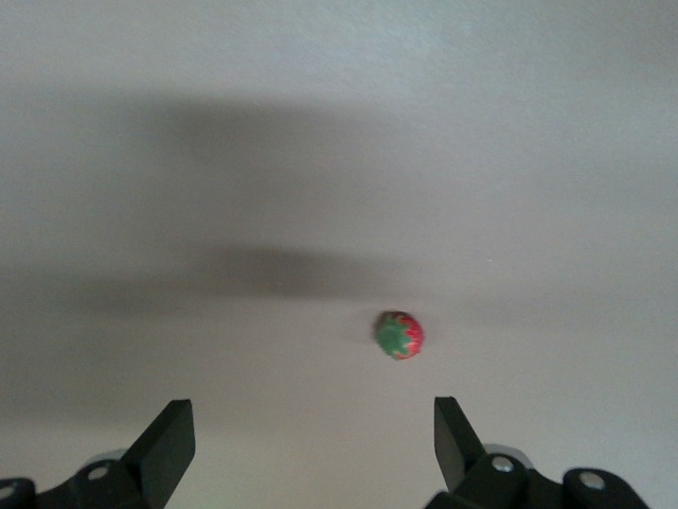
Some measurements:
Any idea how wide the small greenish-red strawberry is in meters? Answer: 0.039
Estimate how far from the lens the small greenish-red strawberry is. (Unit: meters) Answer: 0.283
